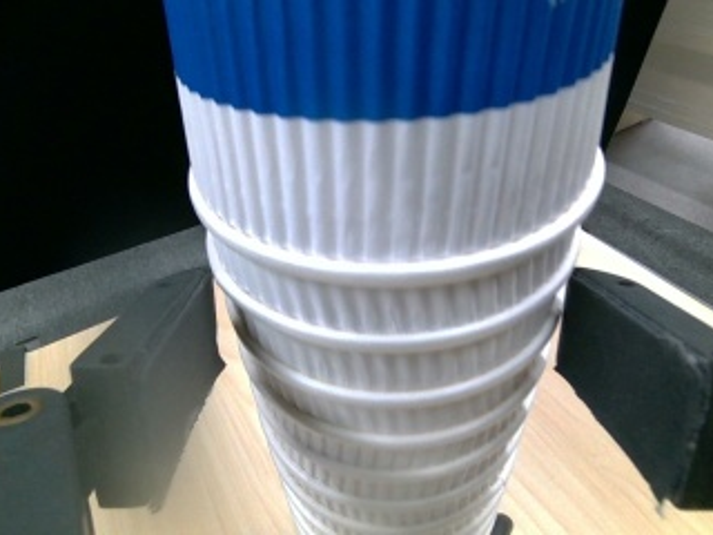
Depth estimate for the surface at x=600, y=317, please.
roughly 8.6 cm
Is the camera closer to the surface at x=694, y=310 than to the surface at x=531, y=373? Write 1 for yes and 0 for no.
0
the surface at x=1, y=172 vs the surface at x=116, y=241, which is further away
the surface at x=116, y=241
need distance the surface at x=694, y=310 to the surface at x=531, y=373
roughly 40.6 cm
distance from camera to the surface at x=399, y=435?
roughly 7.7 cm
Find the real distance, not the image one, between the surface at x=261, y=393 and the surface at x=399, y=435.
roughly 2.5 cm
Depth estimate for the surface at x=261, y=393, please.
roughly 8.5 cm
